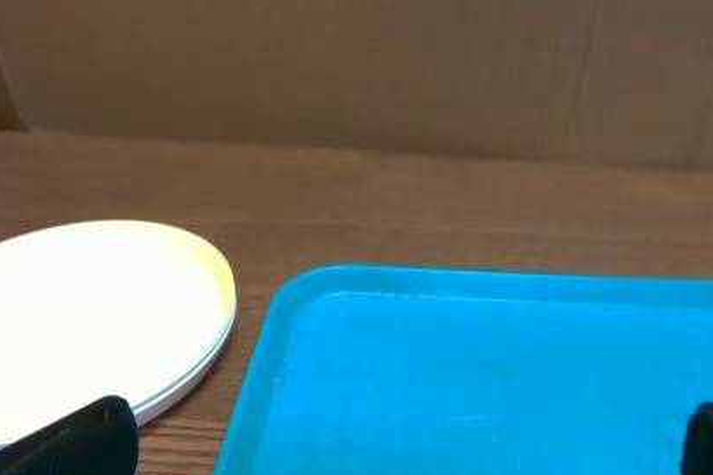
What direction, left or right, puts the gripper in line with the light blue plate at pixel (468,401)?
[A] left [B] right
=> [B] right
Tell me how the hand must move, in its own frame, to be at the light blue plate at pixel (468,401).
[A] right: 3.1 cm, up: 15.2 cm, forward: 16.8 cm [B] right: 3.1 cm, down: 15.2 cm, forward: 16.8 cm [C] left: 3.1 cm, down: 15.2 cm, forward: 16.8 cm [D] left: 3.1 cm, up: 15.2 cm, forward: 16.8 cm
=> [B] right: 3.1 cm, down: 15.2 cm, forward: 16.8 cm
